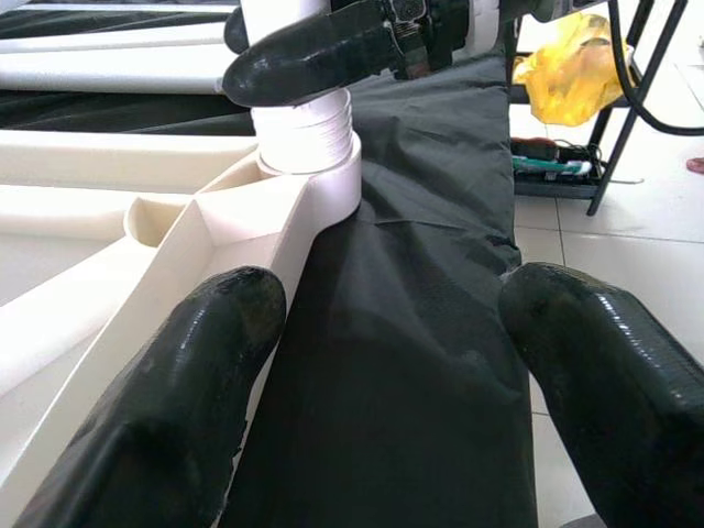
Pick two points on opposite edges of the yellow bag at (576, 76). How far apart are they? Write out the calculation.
Real size ≈ 15.9 cm
Edges: (552, 43), (600, 108)
Size in pixels = sqrt((600 - 552)^2 + (108 - 43)^2) = 81 px
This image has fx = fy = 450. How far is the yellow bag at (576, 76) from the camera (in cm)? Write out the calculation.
Distance = focal length * real size / size in pixels = 450 * 15.9 / 81 = 88.3 cm
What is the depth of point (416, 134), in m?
0.296
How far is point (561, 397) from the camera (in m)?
0.080
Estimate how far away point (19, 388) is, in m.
0.154
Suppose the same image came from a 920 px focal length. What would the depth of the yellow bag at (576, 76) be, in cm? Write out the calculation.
Distance = focal length * real size / size in pixels = 920 * 15.9 / 81 = 180.6 cm
